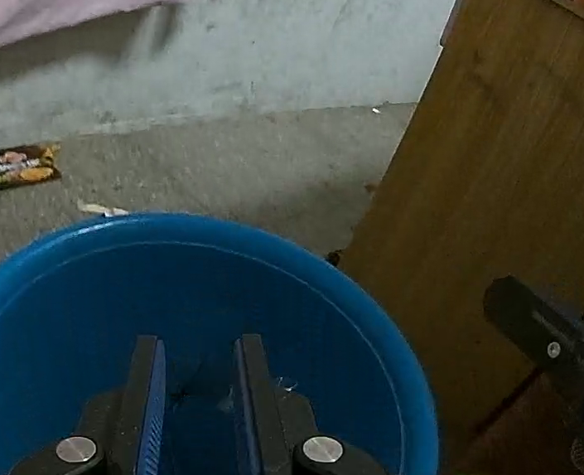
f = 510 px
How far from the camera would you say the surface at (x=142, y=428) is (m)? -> 0.081
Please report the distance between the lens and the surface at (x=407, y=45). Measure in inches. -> 78.7
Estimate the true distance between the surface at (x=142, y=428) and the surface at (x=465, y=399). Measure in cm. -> 78.2
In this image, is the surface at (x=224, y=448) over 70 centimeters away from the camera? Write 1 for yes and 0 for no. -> 0
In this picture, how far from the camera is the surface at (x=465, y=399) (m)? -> 0.763
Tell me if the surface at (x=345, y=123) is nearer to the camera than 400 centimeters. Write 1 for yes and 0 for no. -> 1
